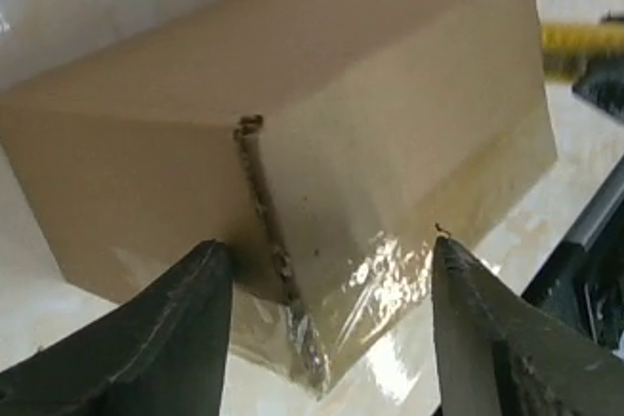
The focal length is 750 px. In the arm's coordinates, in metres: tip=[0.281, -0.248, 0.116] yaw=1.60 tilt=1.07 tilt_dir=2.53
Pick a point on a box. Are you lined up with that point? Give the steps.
Box: at (317, 123)
Spot straight below the gripper: (329, 259)
Gap right in the image: about -0.005 m
Gap up in the image: about 0.027 m
Image right, in the arm's axes = (cos(yaw), sin(yaw)) = (cos(1.60), sin(1.60)) = (-0.029, 1.000)
Image up, in the arm's axes = (-sin(yaw), cos(yaw)) = (-1.000, -0.029)
Move = gap right * image right + gap up * image up = -0.005 * (-0.029, 1.000) + 0.027 * (-1.000, -0.029) = (-0.027, -0.006) m
New position = tip + move = (0.281, -0.248) + (-0.027, -0.006) = (0.254, -0.254) m
Length of the move = sqrt((-0.027)^2 + (-0.006)^2) = 0.028 m
Lined up (within 0.02 m)? 0.028 >= 0.02, so no
